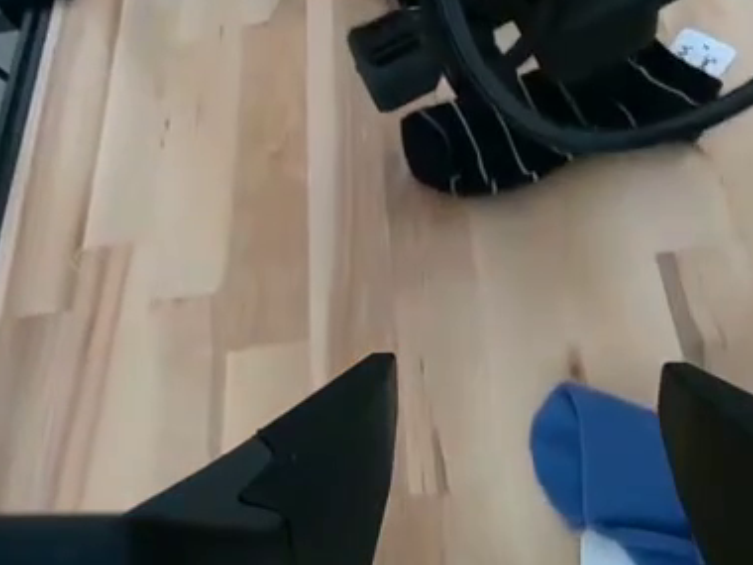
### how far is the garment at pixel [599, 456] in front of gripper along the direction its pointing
Approx. 12.5 cm.

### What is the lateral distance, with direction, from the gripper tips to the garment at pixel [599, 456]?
Right 4.1 cm.

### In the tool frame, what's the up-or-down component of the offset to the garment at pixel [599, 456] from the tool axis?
Down 10.6 cm.

